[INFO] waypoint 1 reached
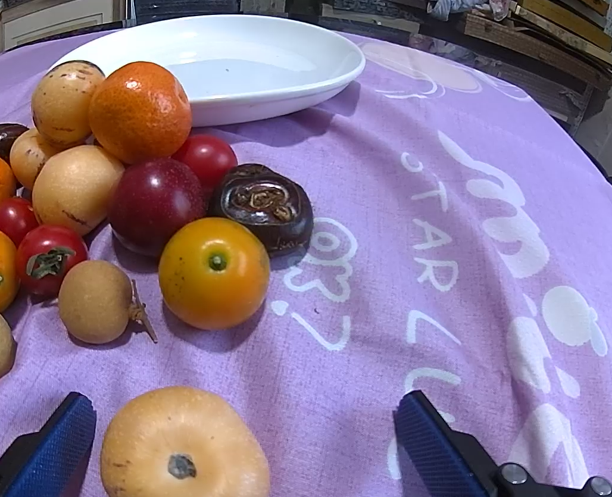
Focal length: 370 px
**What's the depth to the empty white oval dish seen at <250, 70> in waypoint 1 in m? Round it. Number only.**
0.29

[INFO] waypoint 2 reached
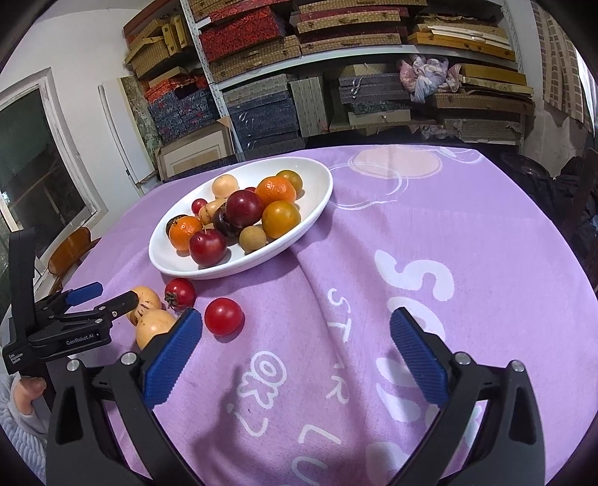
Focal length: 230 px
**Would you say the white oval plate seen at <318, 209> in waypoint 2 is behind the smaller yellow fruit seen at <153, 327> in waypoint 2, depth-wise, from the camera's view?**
Yes

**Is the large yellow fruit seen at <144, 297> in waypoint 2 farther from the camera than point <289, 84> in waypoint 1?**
No

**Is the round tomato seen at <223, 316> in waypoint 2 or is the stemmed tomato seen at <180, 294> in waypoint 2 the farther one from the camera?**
stemmed tomato

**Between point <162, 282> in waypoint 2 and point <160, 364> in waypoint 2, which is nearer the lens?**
point <160, 364> in waypoint 2

